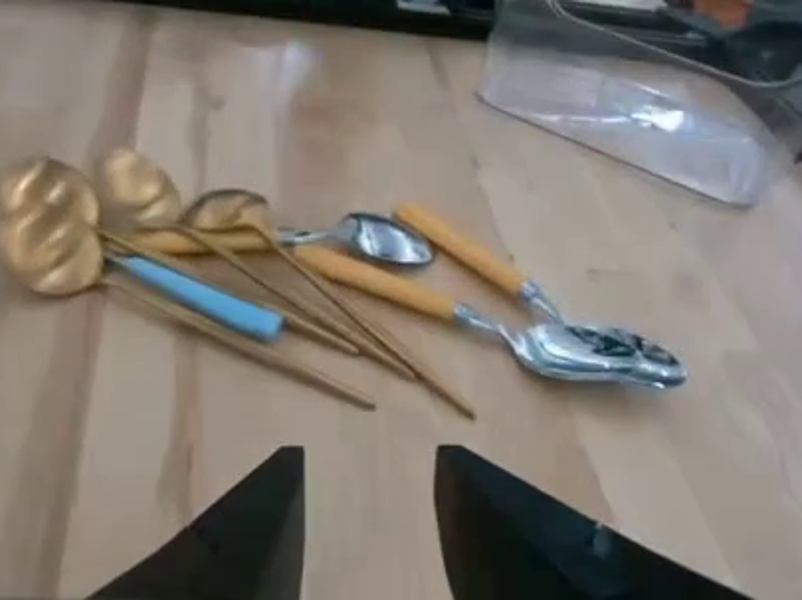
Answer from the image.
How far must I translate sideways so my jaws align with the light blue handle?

It's 50 mm left.

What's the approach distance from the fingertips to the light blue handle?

About 214 mm along the axis.

